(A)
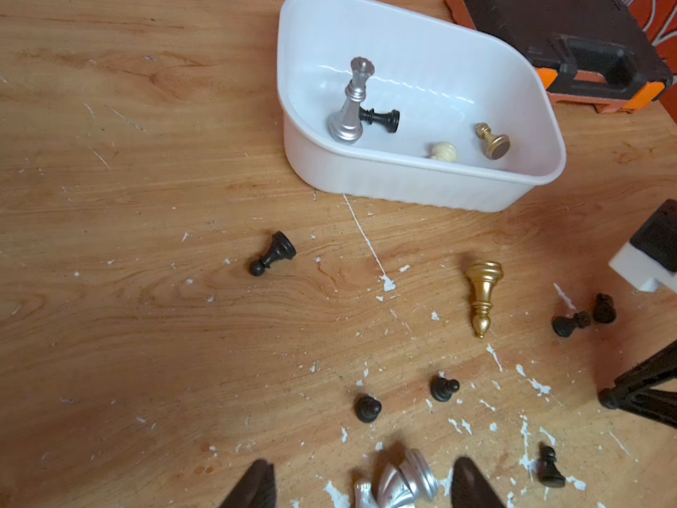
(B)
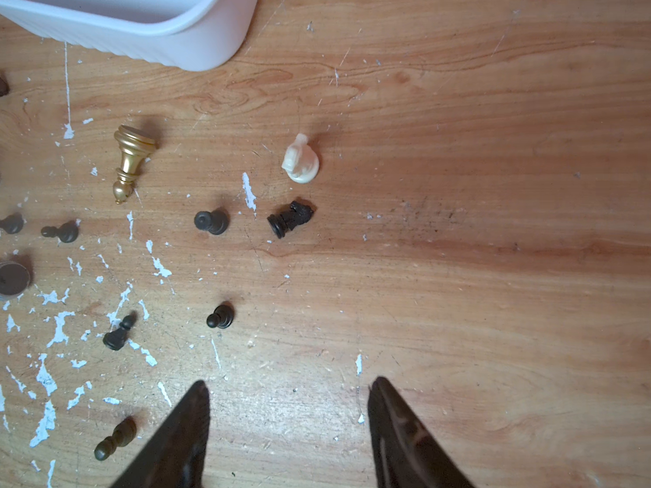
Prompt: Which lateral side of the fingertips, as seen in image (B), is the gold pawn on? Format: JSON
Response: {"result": "left"}

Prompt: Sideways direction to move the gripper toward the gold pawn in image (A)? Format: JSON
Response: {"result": "right"}

